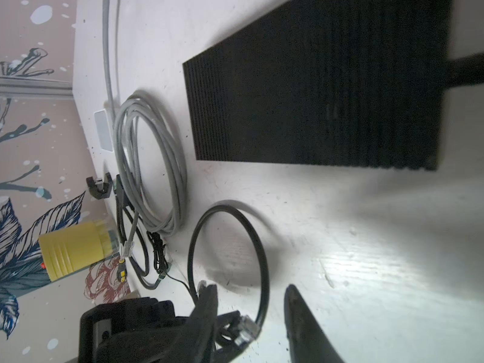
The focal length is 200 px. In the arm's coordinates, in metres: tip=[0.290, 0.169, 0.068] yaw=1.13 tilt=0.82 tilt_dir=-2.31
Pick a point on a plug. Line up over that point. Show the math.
Plug: at (246, 330)
Going straight down, the gripper lands at: (311, 245)
Gap right in the image ~ -0.014 m
Gap up in the image ~ -0.042 m
Image right, in the arm's axes = (cos(yaw), sin(yaw)) = (cos(1.13), sin(1.13)) = (0.427, 0.904)
Image up, in the arm's axes = (-sin(yaw), cos(yaw)) = (-0.904, 0.427)
Move = gap right * image right + gap up * image up = -0.014 * (0.427, 0.904) + (-0.042) * (-0.904, 0.427) = (0.032, -0.031) m
Goal = tip + move = (0.290, 0.169) + (0.032, -0.031) = (0.322, 0.138) m
Distance to move = sqrt(0.032**2 + (-0.031)**2) = 0.045 m
Lined up before moving (within 0.02 m)? 0.045 >= 0.02, so no
